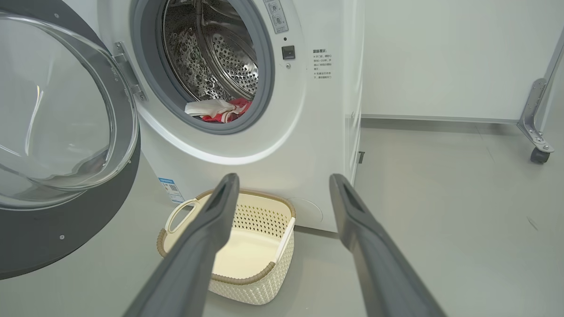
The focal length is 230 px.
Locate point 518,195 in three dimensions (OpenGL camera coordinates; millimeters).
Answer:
(687, -107, -658)

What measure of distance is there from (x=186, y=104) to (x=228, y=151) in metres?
0.153

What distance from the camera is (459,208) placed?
64.9cm

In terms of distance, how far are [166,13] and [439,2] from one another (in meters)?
0.785

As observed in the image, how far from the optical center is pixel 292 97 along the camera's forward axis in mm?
442

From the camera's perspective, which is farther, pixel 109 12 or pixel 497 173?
pixel 497 173

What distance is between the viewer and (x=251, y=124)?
20.01 inches

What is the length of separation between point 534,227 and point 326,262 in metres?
0.536

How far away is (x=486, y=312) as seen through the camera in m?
0.422

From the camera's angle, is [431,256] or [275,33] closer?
[275,33]

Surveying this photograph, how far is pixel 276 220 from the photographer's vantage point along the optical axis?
2.008ft

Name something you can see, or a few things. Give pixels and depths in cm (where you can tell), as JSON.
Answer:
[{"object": "blue label", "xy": [171, 187], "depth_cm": 71.8}, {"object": "steel drum", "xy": [218, 52]}]

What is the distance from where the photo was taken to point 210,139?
1.875 ft

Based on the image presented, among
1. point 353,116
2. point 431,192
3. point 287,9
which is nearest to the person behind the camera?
point 287,9

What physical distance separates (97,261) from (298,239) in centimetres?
61.6

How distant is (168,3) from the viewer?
0.494 m

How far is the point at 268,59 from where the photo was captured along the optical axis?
421 mm

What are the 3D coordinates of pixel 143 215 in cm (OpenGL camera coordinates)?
(-49.9, -20.5, -80.6)
